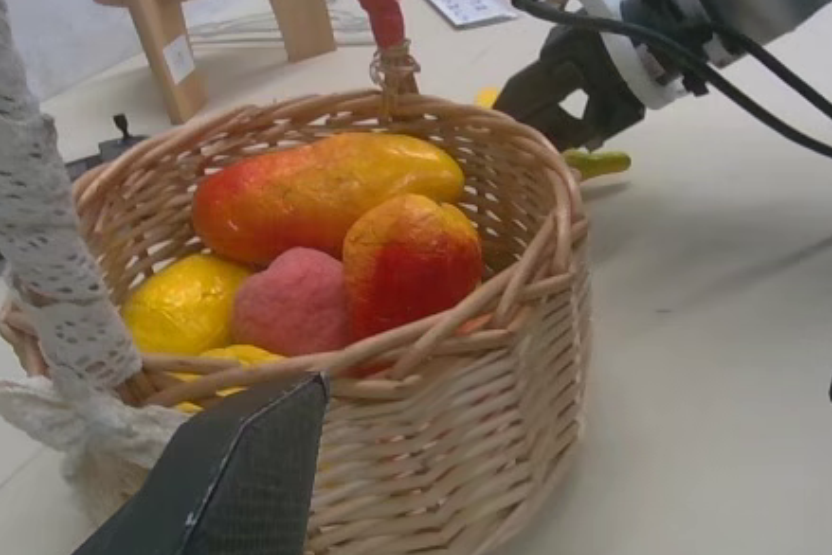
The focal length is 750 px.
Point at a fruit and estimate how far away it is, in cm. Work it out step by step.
Position in the image: (266, 205)
Edge pixels: (199, 232), (456, 164)
Apparent size = √((456 - 199)² + (232 - 164)²) = 266 px
Actual size ≈ 11.1 cm
Depth = focal length · actual size / apparent size = 750 · 11.1 / 266 = 31.3 cm
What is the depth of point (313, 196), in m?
0.298
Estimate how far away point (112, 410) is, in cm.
17.3
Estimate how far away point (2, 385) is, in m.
0.176
